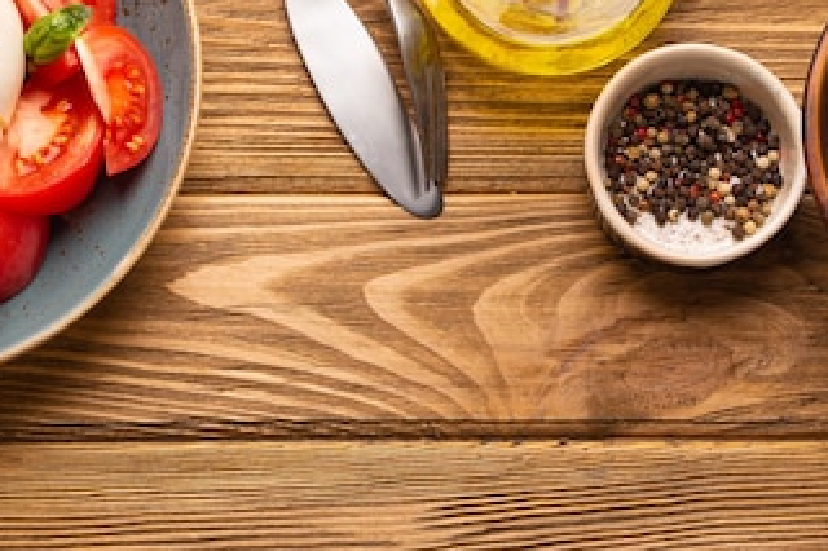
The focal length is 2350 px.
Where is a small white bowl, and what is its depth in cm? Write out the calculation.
Position in the image: (692, 231)
Edges: (679, 265), (712, 45)
Apparent span = √((712 - 679)² + (265 - 45)²) = 222 px
Real span ≈ 8.3 cm
Depth = focal length · real span / apparent span = 2350 · 8.3 / 222 = 87.9 cm
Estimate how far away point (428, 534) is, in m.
0.894
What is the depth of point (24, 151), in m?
0.842
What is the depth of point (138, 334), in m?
0.891
